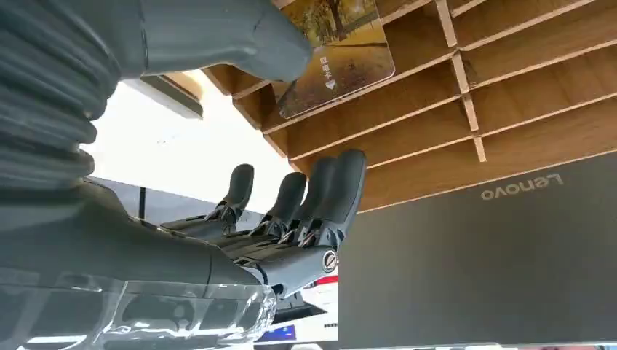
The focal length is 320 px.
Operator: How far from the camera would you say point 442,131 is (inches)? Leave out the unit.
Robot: 6.7
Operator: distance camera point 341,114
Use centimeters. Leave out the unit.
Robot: 17.9
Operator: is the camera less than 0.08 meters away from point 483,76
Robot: Nope.
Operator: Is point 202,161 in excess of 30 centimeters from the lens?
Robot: Yep.
